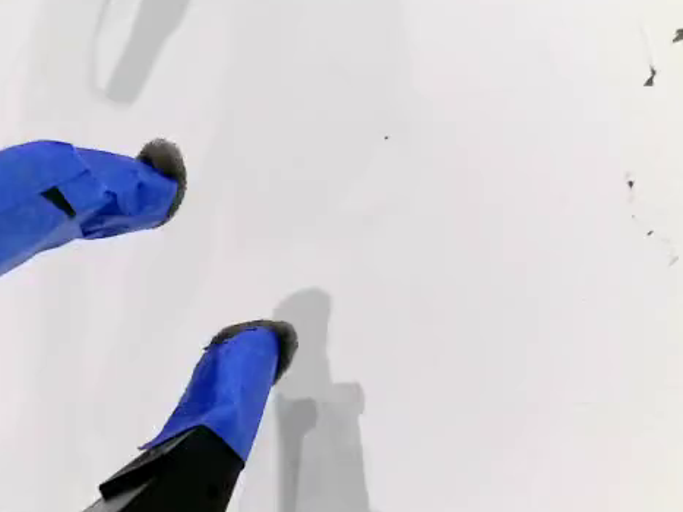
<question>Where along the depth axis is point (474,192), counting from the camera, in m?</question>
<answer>About 0.143 m.</answer>
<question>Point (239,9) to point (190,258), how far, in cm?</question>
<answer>About 8.6 cm.</answer>
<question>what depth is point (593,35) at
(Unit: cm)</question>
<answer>About 13.4 cm.</answer>
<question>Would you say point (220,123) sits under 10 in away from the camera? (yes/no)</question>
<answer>Yes.</answer>
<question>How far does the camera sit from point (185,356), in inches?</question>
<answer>About 7.6 in.</answer>
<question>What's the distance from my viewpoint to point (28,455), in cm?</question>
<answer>About 23.7 cm.</answer>
